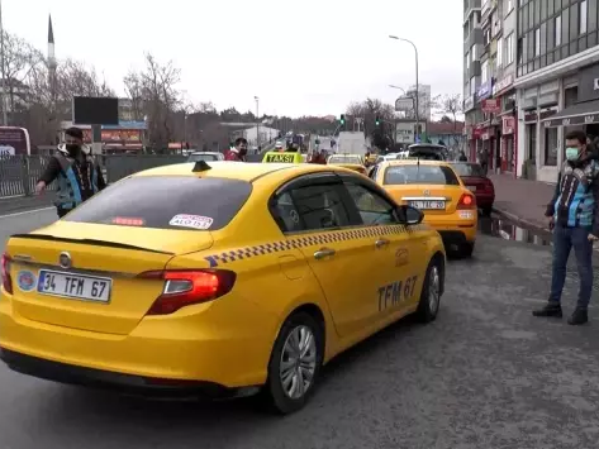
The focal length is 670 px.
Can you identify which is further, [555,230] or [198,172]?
[555,230]

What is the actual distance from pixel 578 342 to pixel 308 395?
9.08 feet

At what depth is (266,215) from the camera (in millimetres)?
4239

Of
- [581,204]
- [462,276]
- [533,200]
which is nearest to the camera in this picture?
[581,204]

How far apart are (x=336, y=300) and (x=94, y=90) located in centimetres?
7432

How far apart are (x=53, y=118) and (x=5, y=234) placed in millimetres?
62593

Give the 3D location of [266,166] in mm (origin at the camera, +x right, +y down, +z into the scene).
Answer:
(-243, -434, 4996)

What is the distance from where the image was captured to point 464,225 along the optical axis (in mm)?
9840

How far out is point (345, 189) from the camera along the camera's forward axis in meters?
5.30

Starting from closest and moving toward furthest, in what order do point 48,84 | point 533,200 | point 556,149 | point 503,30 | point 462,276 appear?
point 462,276
point 533,200
point 556,149
point 503,30
point 48,84

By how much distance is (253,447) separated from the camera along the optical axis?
3.74m

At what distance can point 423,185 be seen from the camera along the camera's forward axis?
10.3 meters

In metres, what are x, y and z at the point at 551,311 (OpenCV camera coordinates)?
(2.54, 0.88, 6.62)

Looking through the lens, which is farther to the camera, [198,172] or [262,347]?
[198,172]

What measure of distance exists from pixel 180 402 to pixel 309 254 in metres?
1.29

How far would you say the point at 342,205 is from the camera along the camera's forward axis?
514 centimetres

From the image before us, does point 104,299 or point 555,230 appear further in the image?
point 555,230

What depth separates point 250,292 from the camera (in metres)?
3.77

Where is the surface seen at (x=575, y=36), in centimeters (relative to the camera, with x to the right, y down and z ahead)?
(1090, -746, 2589)

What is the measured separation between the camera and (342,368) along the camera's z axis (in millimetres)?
5086

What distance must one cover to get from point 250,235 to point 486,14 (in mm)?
50627

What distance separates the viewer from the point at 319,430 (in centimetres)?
395

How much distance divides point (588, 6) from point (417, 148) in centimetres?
919
